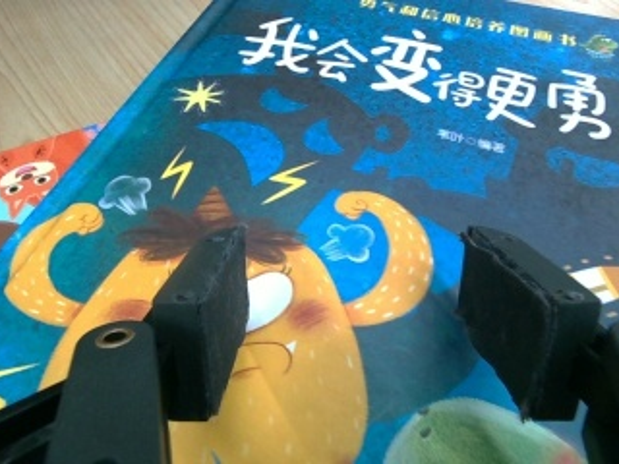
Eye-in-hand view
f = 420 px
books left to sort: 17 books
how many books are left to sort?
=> there are 17 books left to sort.
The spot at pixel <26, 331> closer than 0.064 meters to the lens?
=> nope
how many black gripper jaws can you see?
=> there are two black gripper jaws.
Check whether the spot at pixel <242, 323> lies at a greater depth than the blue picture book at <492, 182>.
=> nope
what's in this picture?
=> a blue children's picture book with a yellow cartoon monster on its cover is lying on a wooden surface, with black gripper jaws in front of it.
